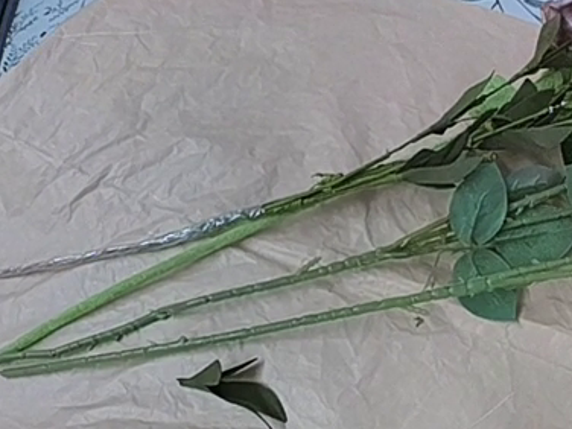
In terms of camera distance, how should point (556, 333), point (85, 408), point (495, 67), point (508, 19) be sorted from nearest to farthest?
point (556, 333) < point (85, 408) < point (495, 67) < point (508, 19)

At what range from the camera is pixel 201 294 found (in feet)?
0.93

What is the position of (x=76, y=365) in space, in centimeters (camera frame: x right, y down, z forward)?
(-12.1, 8.6, 27.4)

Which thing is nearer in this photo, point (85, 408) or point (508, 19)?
point (85, 408)

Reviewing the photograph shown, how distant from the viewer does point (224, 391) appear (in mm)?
246

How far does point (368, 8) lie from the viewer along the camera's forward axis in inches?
15.44

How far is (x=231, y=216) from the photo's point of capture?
29.6cm

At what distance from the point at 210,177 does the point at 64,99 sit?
0.448ft

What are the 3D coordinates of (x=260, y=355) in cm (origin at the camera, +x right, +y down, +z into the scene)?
(-1.3, 7.1, 25.6)

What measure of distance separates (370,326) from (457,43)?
0.756 feet

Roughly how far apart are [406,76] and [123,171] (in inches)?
8.04

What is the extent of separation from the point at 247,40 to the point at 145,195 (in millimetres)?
146

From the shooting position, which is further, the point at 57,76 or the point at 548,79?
the point at 57,76

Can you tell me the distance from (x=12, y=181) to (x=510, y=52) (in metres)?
0.38

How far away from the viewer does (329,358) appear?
24.9 centimetres

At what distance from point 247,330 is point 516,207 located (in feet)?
0.51

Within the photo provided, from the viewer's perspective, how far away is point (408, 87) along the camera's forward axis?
1.132 feet

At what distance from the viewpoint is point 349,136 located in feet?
1.08

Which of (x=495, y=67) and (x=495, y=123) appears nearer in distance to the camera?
(x=495, y=123)

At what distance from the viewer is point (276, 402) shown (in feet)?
0.79

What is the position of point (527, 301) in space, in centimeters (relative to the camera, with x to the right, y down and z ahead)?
(12.5, 4.5, 24.6)

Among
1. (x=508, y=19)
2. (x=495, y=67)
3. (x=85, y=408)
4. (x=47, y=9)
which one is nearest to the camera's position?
(x=85, y=408)

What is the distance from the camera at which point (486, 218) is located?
0.837ft
